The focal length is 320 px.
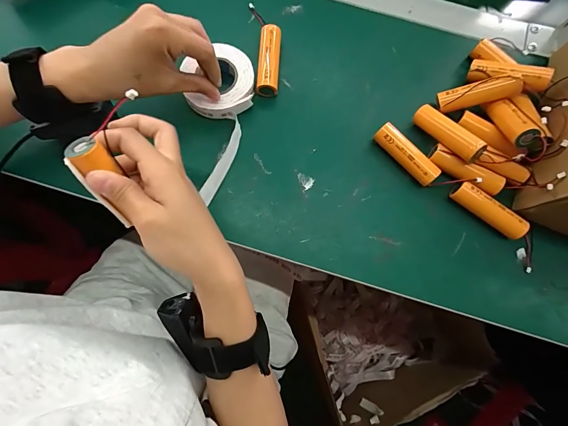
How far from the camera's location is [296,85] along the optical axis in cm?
34.5

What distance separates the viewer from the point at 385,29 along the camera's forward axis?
0.362 m

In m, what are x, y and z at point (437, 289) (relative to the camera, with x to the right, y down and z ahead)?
(0.146, 0.073, 0.302)

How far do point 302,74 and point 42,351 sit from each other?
0.331 meters

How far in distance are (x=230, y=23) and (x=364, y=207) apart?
10.20 inches

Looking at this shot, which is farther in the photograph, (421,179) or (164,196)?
(421,179)

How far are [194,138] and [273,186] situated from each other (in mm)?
128

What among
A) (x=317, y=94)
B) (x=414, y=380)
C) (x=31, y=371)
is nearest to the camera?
(x=31, y=371)

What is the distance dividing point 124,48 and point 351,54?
0.229 m

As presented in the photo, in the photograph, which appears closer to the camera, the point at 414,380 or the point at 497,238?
the point at 497,238

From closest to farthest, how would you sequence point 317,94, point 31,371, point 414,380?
point 31,371 → point 317,94 → point 414,380

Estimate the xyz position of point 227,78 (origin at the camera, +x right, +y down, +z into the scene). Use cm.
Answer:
(-6.0, -14.4, 33.9)

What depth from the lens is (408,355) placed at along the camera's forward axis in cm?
84.0

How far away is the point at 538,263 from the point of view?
31.0 centimetres

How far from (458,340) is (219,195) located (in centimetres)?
83.3

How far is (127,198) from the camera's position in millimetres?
206

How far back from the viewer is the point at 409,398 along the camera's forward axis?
0.682 m

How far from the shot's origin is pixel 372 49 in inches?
13.93

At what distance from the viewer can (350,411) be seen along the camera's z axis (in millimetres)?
706

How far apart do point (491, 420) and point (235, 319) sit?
904mm

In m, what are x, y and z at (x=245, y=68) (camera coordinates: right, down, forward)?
(-0.040, -0.147, 0.323)

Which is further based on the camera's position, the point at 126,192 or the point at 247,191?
the point at 247,191

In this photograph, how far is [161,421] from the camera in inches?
7.79
